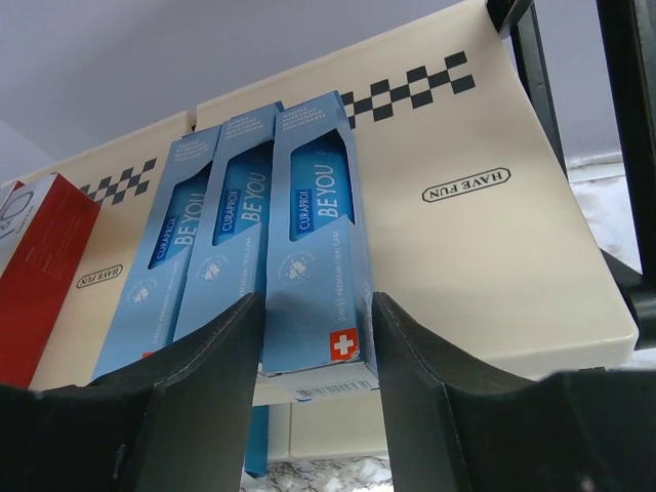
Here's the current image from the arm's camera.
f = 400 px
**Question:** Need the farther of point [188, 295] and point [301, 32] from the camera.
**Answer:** point [301, 32]

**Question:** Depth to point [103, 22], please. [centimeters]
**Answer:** 38.4 cm

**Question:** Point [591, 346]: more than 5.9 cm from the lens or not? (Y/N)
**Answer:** Y

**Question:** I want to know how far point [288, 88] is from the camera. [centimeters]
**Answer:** 29.7 cm

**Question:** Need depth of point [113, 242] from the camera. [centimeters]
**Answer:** 28.1 cm

